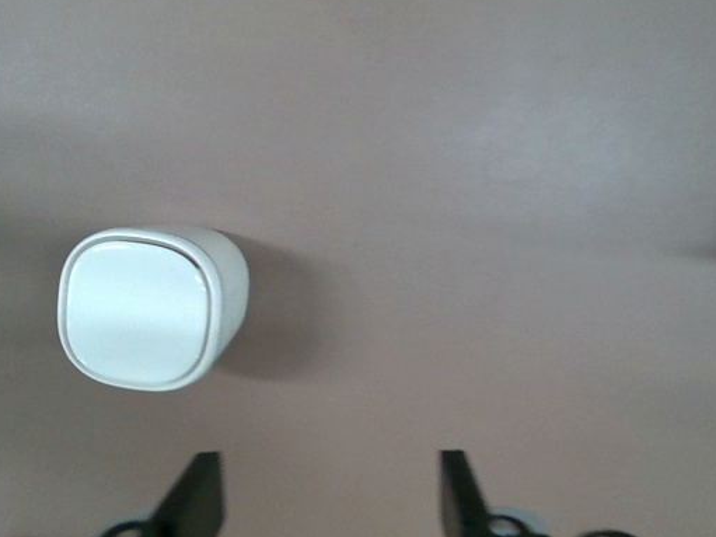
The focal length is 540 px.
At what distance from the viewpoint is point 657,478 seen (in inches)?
22.52

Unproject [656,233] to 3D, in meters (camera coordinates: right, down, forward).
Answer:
(0.298, -0.035, 0.531)

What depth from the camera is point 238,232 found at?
1.803 feet

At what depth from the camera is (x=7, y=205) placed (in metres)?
0.556

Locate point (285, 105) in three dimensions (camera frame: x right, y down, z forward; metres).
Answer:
(-0.071, -0.158, 0.527)

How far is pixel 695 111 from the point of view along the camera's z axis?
0.511 metres

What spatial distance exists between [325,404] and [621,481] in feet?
1.088

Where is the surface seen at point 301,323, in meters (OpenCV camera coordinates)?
(-0.058, 0.057, 0.562)

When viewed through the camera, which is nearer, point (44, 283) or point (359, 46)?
point (359, 46)

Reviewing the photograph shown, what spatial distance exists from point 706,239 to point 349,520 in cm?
47.9

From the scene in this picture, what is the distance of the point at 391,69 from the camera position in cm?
51.7

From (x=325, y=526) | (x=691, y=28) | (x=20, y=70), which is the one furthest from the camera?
(x=325, y=526)

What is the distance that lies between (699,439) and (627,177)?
0.962 ft

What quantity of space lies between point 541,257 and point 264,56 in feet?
1.102

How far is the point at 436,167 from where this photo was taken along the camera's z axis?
530 mm

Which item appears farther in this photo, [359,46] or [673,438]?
[673,438]

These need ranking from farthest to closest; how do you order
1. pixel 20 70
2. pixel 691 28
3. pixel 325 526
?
pixel 325 526, pixel 20 70, pixel 691 28

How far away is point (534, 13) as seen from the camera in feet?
1.652

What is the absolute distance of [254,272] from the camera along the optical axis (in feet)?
1.820

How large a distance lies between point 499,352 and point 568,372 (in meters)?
0.076

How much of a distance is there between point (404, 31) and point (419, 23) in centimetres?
1.6

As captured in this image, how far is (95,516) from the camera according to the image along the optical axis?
1.993ft

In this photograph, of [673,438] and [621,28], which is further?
[673,438]
